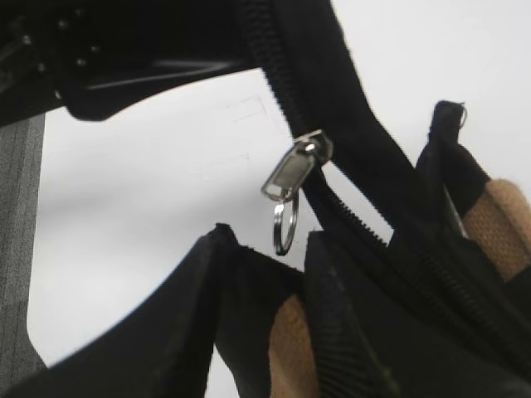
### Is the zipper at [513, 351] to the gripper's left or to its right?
right

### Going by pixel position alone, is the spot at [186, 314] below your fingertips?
yes

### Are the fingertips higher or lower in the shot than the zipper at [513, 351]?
higher

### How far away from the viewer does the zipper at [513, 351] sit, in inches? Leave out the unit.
3.8

